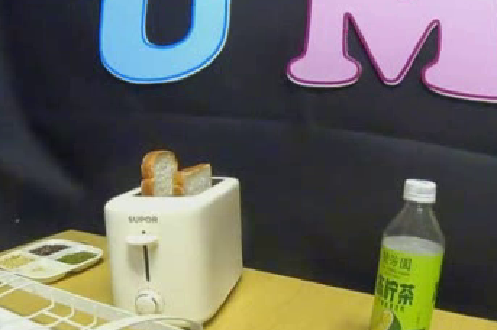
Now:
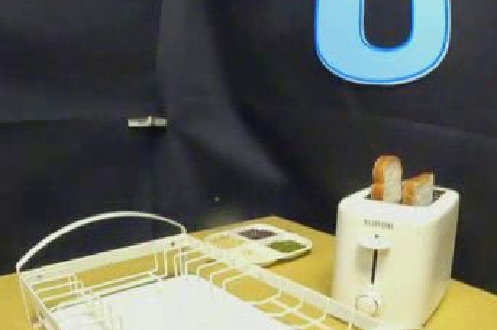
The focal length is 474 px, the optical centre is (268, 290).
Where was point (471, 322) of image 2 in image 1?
[267, 308]
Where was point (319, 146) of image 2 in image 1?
[107, 152]
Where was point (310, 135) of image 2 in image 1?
[99, 142]
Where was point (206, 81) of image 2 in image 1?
out of view
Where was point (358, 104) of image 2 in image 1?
[142, 105]
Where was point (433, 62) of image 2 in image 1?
[213, 54]
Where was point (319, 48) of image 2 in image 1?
[102, 52]
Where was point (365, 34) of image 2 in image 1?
[147, 32]
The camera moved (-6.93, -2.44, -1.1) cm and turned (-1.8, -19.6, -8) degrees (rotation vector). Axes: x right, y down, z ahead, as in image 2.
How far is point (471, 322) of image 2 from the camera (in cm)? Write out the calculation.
In image 1: (267, 308)
Lens distortion: too large to triangulate
Depth ≈ 58.3 cm
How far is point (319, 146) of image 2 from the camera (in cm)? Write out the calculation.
In image 1: (107, 152)
Lens distortion: too large to triangulate
Depth ≈ 82.7 cm
